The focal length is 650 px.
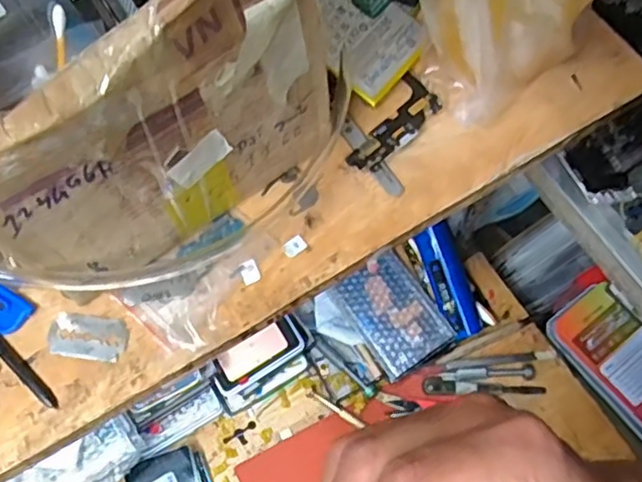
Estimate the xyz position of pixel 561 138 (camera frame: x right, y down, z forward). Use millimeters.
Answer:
(139, -59, 377)

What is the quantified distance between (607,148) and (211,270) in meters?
0.37

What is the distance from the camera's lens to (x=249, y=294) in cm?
35.0

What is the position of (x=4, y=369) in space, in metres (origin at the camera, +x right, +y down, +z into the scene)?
(-0.164, 0.066, 0.338)

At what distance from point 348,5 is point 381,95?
0.06 meters

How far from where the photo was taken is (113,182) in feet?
0.91

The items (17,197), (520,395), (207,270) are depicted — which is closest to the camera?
(17,197)

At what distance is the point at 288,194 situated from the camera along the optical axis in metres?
0.36

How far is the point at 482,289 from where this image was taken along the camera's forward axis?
0.75m

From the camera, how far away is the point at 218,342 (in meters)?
0.34

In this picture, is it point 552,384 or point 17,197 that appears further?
point 552,384

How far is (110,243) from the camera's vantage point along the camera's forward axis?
313mm

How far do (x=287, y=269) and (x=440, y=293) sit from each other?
0.38m

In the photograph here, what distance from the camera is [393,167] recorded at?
0.37m

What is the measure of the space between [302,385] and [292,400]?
0.063 feet

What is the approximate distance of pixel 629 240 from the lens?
0.52 metres

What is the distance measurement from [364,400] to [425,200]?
384mm

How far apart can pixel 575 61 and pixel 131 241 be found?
273mm

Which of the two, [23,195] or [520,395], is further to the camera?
[520,395]

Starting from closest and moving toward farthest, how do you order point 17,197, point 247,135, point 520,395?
point 17,197 → point 247,135 → point 520,395

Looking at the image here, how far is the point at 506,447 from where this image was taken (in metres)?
0.21

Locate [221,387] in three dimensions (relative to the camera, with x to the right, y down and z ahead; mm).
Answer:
(-104, 154, 686)
